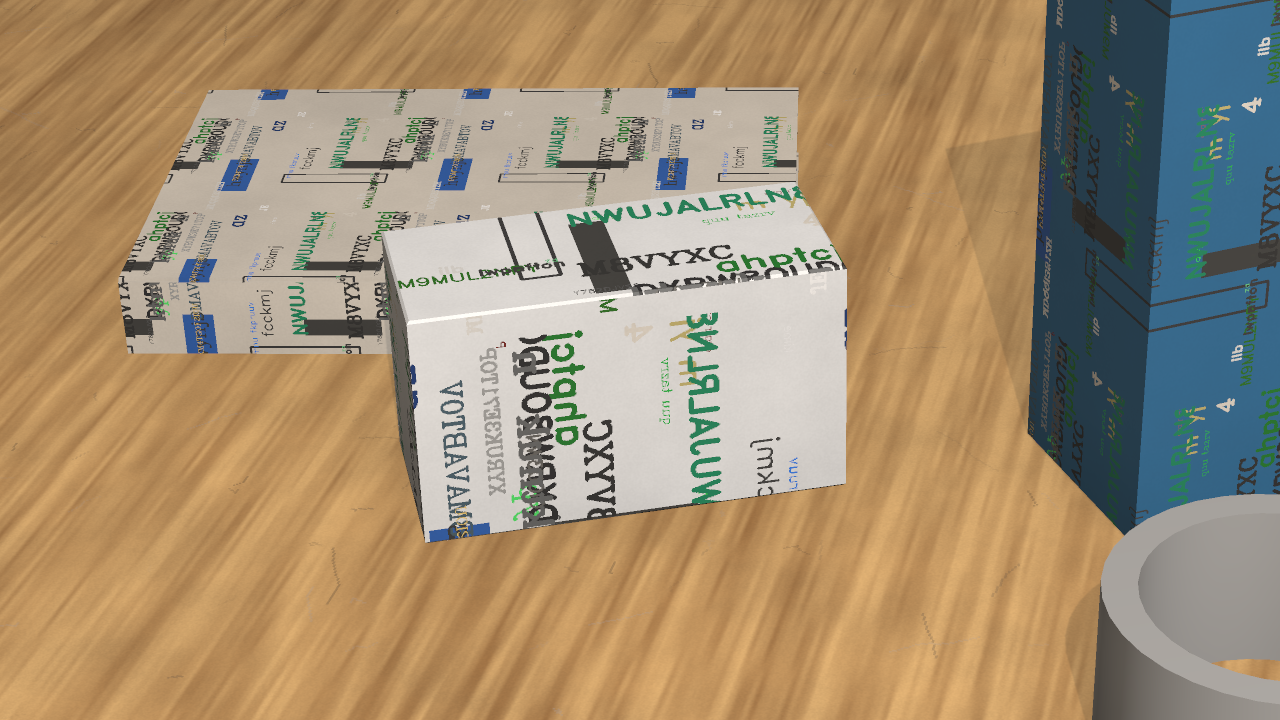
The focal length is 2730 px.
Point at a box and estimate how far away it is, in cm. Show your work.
Location: (617, 359)
Opposite edges: (395, 388), (846, 333)
Size in the image = √((846 - 395)² + (388 - 333)²) = 454 px
Real size ≈ 13.6 cm
Depth = focal length · real size / size in the image = 2730 · 13.6 / 454 = 81.8 cm
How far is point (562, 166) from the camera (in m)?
0.975
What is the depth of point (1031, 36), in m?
1.133
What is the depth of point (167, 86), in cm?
111.8
